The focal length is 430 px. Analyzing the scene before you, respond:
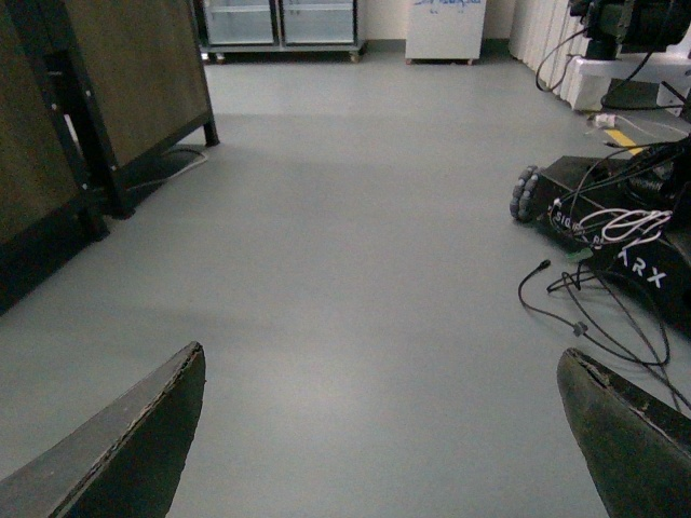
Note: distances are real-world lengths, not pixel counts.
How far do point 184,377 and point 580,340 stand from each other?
34.88 inches

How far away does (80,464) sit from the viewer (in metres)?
0.063

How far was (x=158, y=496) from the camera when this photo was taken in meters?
0.080

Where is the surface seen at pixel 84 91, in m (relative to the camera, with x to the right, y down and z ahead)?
(-0.659, -0.437, 1.075)

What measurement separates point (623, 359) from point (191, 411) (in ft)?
2.856

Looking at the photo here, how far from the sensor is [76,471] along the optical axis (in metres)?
0.062

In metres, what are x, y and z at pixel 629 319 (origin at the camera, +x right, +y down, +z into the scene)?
(0.575, 0.113, 0.862)

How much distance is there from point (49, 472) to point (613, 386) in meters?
0.098

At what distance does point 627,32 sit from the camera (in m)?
0.760

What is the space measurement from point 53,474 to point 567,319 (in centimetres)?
94.6

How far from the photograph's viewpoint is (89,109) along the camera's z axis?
109.6cm

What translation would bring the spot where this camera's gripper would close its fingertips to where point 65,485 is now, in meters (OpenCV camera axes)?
(-0.047, 0.009, -0.041)

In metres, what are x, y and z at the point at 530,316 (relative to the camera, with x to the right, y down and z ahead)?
(0.380, 0.108, 0.881)

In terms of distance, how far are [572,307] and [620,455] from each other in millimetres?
927

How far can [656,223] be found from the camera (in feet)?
2.559

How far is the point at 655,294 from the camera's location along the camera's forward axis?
0.781m

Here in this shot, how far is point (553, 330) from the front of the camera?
84.4 cm

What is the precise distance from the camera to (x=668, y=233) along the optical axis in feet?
2.435
